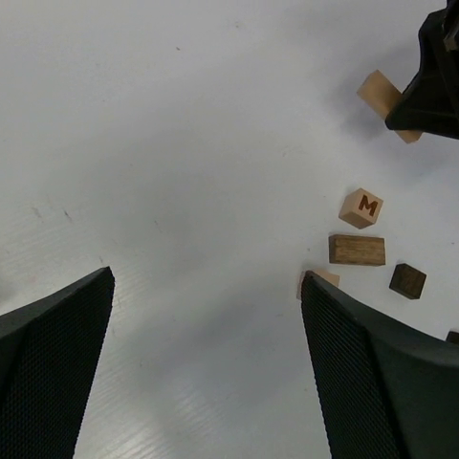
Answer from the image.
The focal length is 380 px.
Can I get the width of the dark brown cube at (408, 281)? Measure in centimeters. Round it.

3

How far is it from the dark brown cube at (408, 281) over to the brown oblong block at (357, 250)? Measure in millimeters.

68

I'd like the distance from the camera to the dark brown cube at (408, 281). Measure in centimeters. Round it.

40

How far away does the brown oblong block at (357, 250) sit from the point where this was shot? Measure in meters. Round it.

0.40

